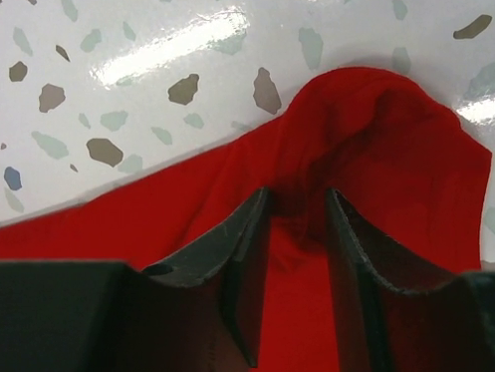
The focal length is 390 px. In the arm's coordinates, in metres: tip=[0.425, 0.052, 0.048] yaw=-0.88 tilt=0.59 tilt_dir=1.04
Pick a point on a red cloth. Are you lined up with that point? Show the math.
Red cloth: pixel (362, 132)
Going straight down, the gripper lands at: (304, 183)
Error right in the picture: about 0.022 m
Error up in the picture: about 0.021 m
Picture right, in the arm's axes = (cos(yaw), sin(yaw)) = (cos(-0.88), sin(-0.88)) = (0.637, -0.771)
Picture up, in the arm's axes = (-sin(yaw), cos(yaw)) = (0.771, 0.637)
Move = error right * picture right + error up * picture up = 0.022 * (0.637, -0.771) + 0.021 * (0.771, 0.637) = (0.030, -0.004) m
New position = tip + move = (0.425, 0.052) + (0.030, -0.004) = (0.455, 0.048) m
Distance to move = sqrt(0.030^2 + (-0.004)^2) = 0.030 m
Lined up (within 0.02 m)? 0.030 >= 0.02, so no
